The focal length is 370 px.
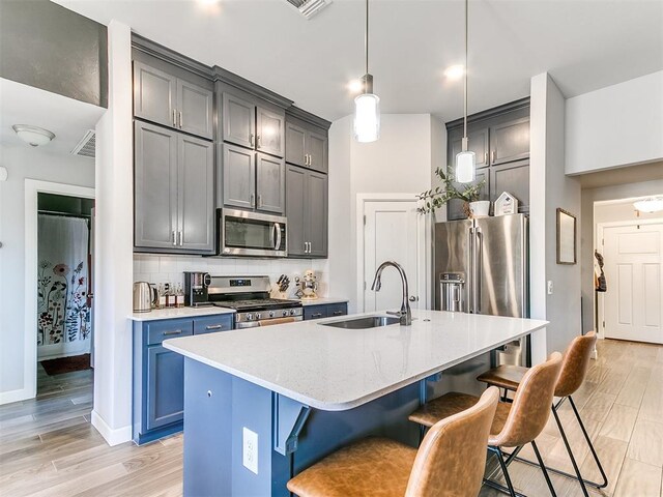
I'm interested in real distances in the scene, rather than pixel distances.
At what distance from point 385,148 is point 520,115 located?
1.41 metres

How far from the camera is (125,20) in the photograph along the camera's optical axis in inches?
101

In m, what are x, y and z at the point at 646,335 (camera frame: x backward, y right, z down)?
(-5.92, 5.00, 1.39)

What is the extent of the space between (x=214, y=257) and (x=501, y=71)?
310 cm

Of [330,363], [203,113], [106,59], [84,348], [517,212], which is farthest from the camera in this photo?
[84,348]

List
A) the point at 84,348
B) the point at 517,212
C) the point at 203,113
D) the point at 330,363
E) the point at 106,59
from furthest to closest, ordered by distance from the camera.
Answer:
1. the point at 84,348
2. the point at 517,212
3. the point at 203,113
4. the point at 106,59
5. the point at 330,363

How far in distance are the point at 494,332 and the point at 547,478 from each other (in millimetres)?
628

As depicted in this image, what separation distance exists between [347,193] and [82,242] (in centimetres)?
388

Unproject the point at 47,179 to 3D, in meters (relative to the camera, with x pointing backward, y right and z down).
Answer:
(-3.60, -2.74, -0.66)

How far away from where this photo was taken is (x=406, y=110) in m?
4.11

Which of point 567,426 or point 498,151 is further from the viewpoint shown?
point 498,151

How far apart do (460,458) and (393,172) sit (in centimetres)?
362

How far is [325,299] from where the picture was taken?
413cm

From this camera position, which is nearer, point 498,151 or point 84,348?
point 498,151

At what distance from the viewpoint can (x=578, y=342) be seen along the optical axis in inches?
70.5

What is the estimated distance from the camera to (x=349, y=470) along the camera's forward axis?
3.76ft

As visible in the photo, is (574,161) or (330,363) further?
(574,161)

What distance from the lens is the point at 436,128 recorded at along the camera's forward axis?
14.2 feet

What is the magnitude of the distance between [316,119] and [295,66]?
111 centimetres

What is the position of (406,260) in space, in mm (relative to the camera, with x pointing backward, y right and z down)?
(-4121, 829, 131)

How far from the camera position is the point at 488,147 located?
413cm

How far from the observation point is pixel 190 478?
62.9 inches

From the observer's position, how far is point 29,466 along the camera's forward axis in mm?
2254
